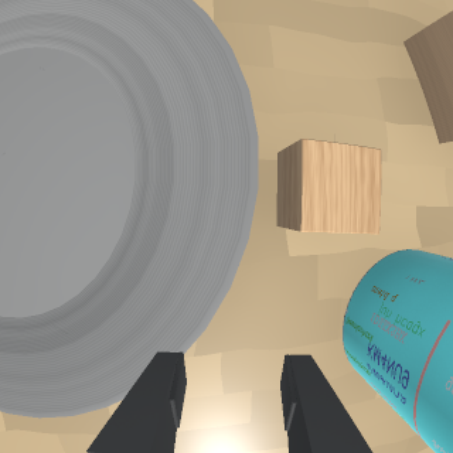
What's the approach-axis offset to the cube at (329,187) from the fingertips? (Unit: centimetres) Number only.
3.2
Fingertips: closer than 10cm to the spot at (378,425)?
No
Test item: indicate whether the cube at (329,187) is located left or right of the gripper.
right
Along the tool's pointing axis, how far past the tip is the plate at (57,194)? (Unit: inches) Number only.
1.7
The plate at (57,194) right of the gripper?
No
